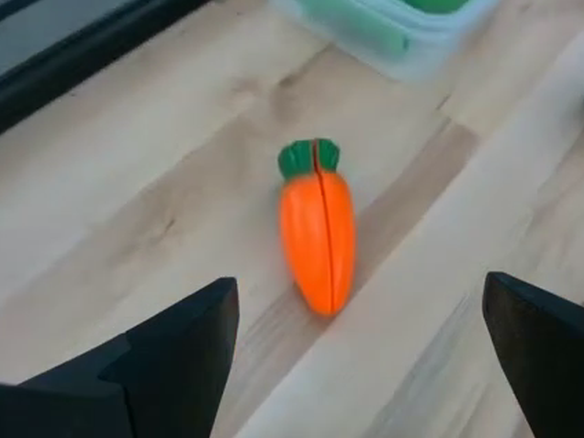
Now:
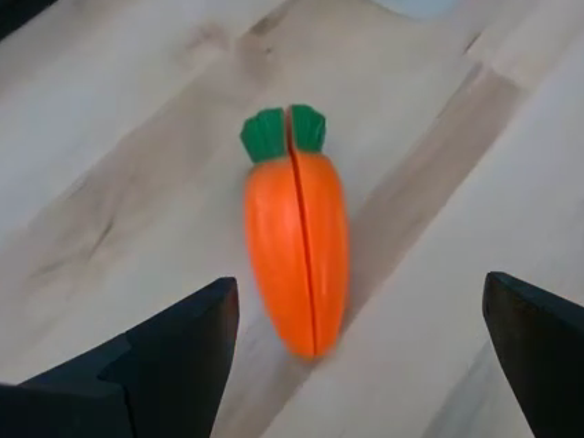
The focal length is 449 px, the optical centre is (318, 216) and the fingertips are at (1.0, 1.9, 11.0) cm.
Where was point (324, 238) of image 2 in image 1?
[340, 233]
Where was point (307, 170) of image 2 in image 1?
[329, 184]
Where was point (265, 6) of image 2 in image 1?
[289, 66]
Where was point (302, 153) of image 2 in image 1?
[324, 172]
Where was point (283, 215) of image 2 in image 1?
[310, 216]
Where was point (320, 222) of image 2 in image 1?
[337, 221]
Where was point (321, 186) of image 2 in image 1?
[338, 196]
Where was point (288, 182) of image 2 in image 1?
[315, 192]
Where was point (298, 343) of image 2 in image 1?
[320, 305]
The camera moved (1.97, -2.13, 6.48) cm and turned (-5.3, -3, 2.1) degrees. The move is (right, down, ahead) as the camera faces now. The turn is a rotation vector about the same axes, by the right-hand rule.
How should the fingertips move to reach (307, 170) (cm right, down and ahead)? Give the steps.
Same point in image 1: (329, 184)
Lens distortion: small
Without the rotation = (329, 184) rotated by (5.3, 3, -2.1) degrees = (351, 141)
Parallax in x = 351 - 307 = 44 px
Pixels from centre = 351 - 318 = 33 px
Depth = (focal length × move right - pixels from centre × move ahead) / parallax = (449 × 1.97 - 33 × 6.48) / 44 = (884.53 - 213.84) / 44 = 670.69 / 44 = 15.2 cm
Right of the camera = (x - centre x) × depth / focal length = (307 - 318) × 15.2 / 449 = -0.4 cm
Down from the camera = (y - centre y) × depth / focal length = (170 - 216) × 15.2 / 449 = -1.6 cm
Offset = (right, down, depth) - fingertips = (-0.4, -1.6, 15.2) - (1.0, 1.9, 11.0) = (-1.4, -3.5, 4.2) cm
Between the fingers? no
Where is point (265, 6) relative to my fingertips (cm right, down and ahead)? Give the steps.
Same point in image 1: (289, 66)
Lens distortion: small
Without the rotation = (289, 66) rotated by (5.3, 3, -2.1) degrees = (306, 19)
Parallax in x = 306 - 265 = 41 px
Pixels from centre = 306 - 318 = -12 px
Depth = (focal length × move right - pixels from centre × move ahead) / parallax = (449 × 1.97 - (-12) × 6.48) / 41 = (884.53 - (-77.76)) / 41 = 962.29 / 41 = 23.5 cm
Right of the camera = (x - centre x) × depth / focal length = (265 - 318) × 23.5 / 449 = -2.8 cm
Down from the camera = (y - centre y) × depth / focal length = (6 - 216) × 23.5 / 449 = -11.0 cm
Offset = (right, down, depth) - fingertips = (-2.8, -11.0, 23.5) - (1.0, 1.9, 11.0) = (-3.8, -12.9, 12.5) cm
Between the fingers? no
